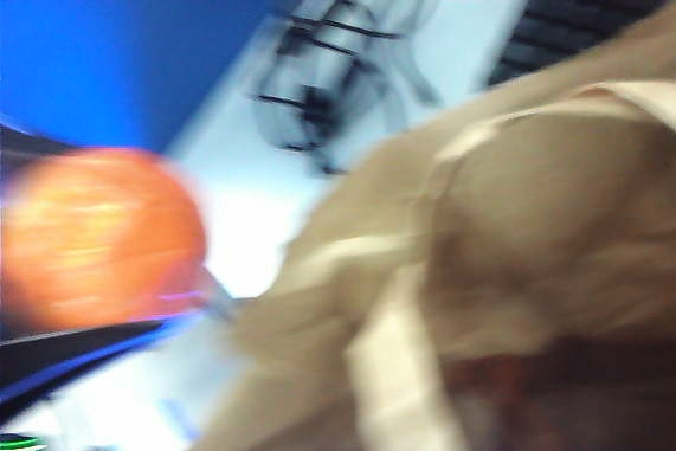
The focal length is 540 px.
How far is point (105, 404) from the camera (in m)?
0.562
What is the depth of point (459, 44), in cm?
48.2
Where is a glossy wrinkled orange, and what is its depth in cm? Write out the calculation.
Location: (103, 236)
Endpoints: (97, 150), (107, 323)
Size in the image = sqrt((107 - 97)^2 + (323 - 150)^2) = 173 px
True size: about 6.1 cm
Depth = focal length * true size / size in the image = 540 * 6.1 / 173 = 19.0 cm
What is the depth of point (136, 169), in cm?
19.2
